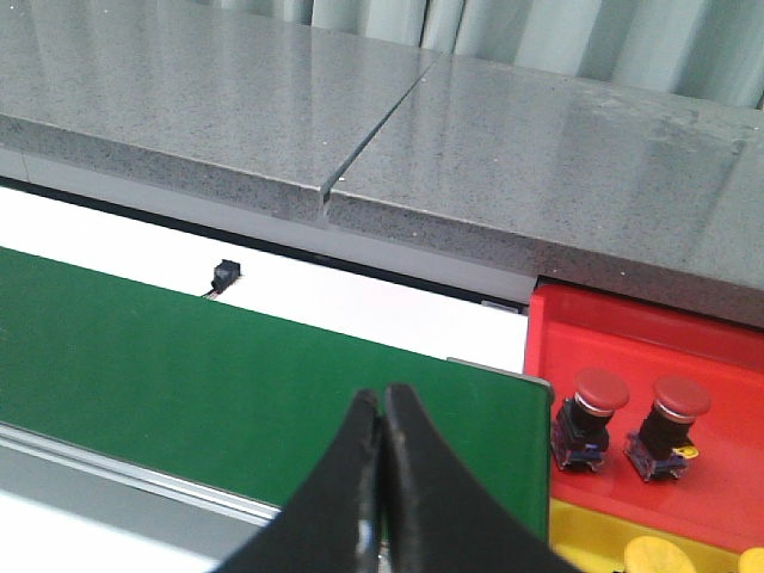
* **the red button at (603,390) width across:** 4 centimetres
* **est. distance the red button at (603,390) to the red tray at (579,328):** 19 centimetres
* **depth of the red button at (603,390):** 41 centimetres
